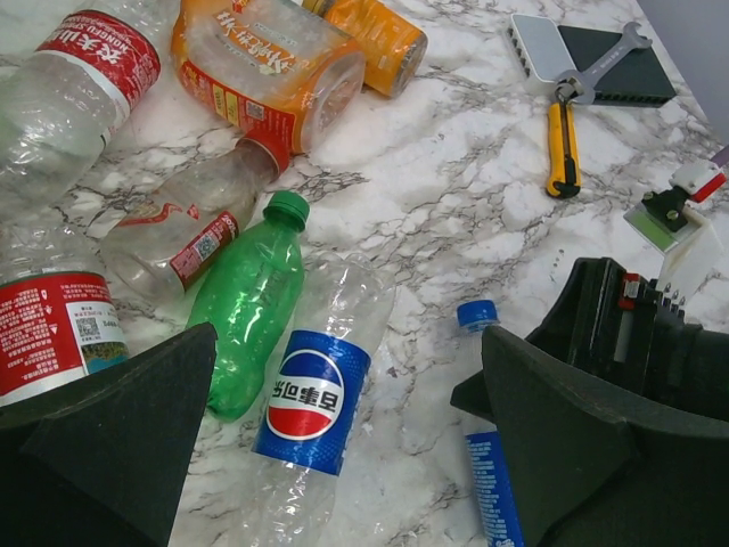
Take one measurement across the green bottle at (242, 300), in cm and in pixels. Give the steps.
True span ≈ 5.6 cm
Opposite edges: (203, 284), (288, 319)
Span in pixels = √((288 - 203)² + (319 - 284)²) = 92 px
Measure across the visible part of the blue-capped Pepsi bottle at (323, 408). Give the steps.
True span ≈ 5.1 cm
Opposite edges: (271, 393), (353, 417)
Span in pixels = √((353 - 271)² + (417 - 393)²) = 85 px
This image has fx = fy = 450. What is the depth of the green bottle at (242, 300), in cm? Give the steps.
Depth = focal length × true span / span in pixels = 450 × 5.6 / 92 = 27.4 cm
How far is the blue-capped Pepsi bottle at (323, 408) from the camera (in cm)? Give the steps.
Depth = focal length × true span / span in pixels = 450 × 5.1 / 85 = 27.0 cm
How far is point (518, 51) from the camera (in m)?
0.52
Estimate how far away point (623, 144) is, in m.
0.54
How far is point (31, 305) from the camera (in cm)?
22.5
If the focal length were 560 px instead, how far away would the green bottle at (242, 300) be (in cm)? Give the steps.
Depth = focal length × true span / span in pixels = 560 × 5.6 / 92 = 34.1 cm
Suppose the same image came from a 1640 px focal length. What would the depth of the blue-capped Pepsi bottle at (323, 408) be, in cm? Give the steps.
Depth = focal length × true span / span in pixels = 1640 × 5.1 / 85 = 98.4 cm
